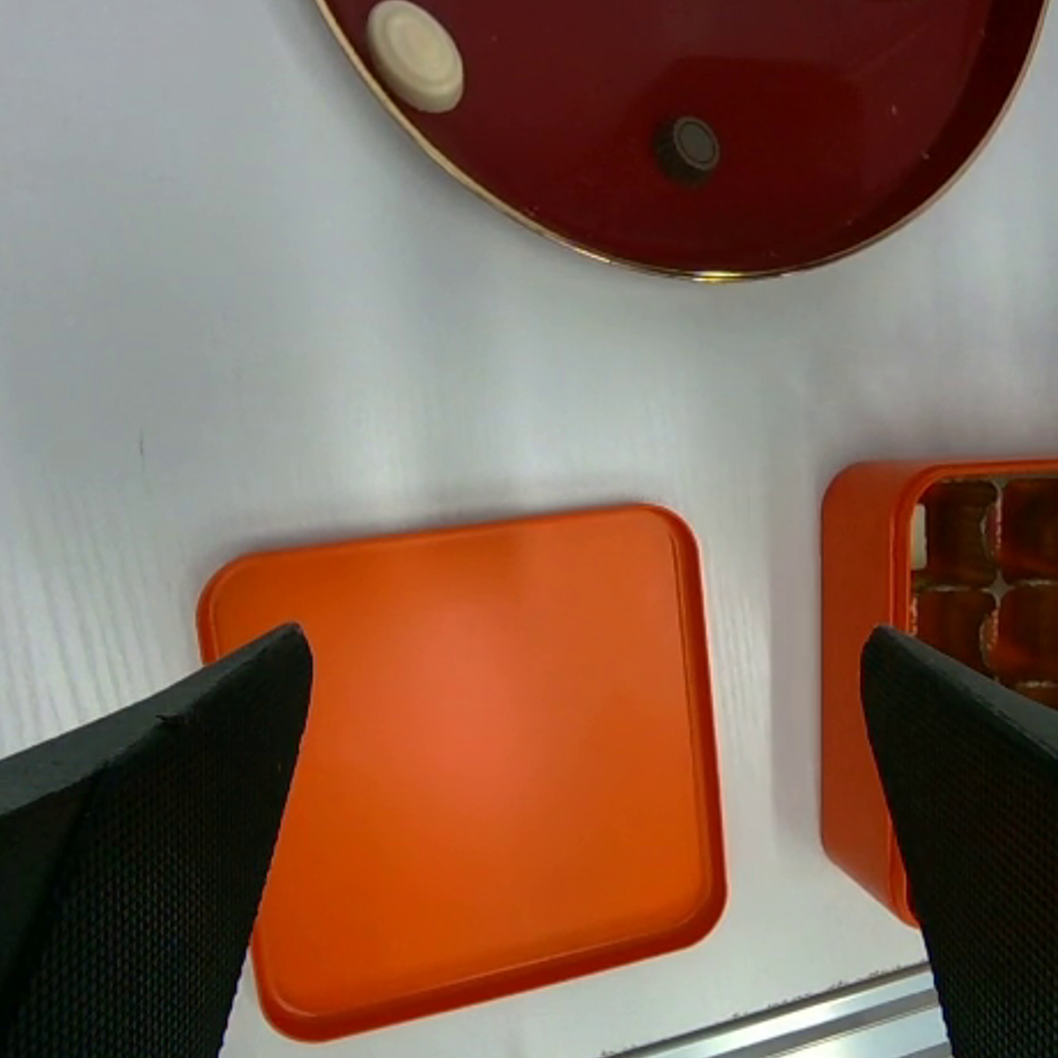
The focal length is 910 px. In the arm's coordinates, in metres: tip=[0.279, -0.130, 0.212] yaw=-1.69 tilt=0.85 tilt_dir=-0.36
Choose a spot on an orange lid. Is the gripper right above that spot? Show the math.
Orange lid: pixel (502, 822)
Spot straight below the gripper: (447, 559)
Gap right in the picture ≈ 0.020 m
Gap up in the picture ≈ -0.103 m
Picture right, in the arm's axes = (cos(yaw), sin(yaw)) = (cos(-1.69), sin(-1.69)) = (-0.119, -0.993)
Picture up, in the arm's axes = (-sin(yaw), cos(yaw)) = (0.993, -0.119)
Move = gap right · picture right + gap up · picture up = 0.020 · (-0.119, -0.993) + (-0.103) · (0.993, -0.119) = (-0.105, -0.008) m
New position = tip + move = (0.279, -0.130) + (-0.105, -0.008) = (0.174, -0.138) m
Distance to move = √((-0.105)² + (-0.008)²) = 0.105 m
Lined up (within 0.02 m)? 0.105 ≥ 0.02, so no
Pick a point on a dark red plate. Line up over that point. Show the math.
Dark red plate: pixel (845, 97)
Spot straight below the gripper: (447, 559)
Gap right in the picture ≈ 0.157 m
Gap up in the picture ≈ 0.184 m
Picture right, in the arm's axes = (cos(yaw), sin(yaw)) = (cos(-1.69), sin(-1.69)) = (-0.119, -0.993)
Picture up, in the arm's axes = (-sin(yaw), cos(yaw)) = (0.993, -0.119)
Move = gap right · picture right + gap up · picture up = 0.157 · (-0.119, -0.993) + 0.184 · (0.993, -0.119) = (0.164, -0.178) m
New position = tip + move = (0.279, -0.130) + (0.164, -0.178) = (0.443, -0.308) m
Distance to move = √(0.164² + (-0.178)²) = 0.242 m
Already lined up (within 0.02 m)? 0.242 ≥ 0.02, so no
